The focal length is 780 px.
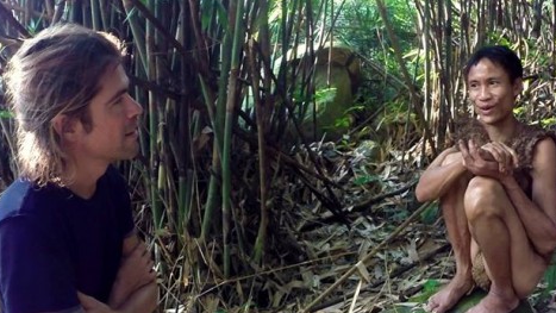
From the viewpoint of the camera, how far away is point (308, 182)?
338cm

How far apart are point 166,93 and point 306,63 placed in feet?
3.16

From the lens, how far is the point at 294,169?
3.33m

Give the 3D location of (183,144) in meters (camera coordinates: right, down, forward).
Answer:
(-0.34, -0.04, 2.80)

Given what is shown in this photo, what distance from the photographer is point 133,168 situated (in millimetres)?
2928

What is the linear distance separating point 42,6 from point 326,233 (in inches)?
58.7

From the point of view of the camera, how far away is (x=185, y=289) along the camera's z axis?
2920 mm

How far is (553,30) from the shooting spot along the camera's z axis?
3.75 metres

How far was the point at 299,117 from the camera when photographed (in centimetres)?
342

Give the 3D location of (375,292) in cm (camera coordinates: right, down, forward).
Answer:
(36, 50, 286)

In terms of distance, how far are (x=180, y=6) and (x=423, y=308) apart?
1.31m

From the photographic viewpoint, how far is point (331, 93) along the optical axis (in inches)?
166

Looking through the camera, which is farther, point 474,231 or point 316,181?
point 316,181

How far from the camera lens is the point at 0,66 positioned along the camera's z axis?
107 inches

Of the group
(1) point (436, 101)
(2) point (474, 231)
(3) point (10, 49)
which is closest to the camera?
(2) point (474, 231)

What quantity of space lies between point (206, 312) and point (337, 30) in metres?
3.15

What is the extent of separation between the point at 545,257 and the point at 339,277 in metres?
0.95

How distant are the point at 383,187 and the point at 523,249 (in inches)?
65.2

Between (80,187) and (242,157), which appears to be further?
(242,157)

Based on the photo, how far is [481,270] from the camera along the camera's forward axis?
7.77ft

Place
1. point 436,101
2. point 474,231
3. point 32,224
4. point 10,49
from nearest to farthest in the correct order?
point 32,224
point 474,231
point 10,49
point 436,101

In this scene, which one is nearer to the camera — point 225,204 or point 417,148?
point 225,204

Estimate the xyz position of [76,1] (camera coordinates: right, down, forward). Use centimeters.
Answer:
(-71, -54, 279)
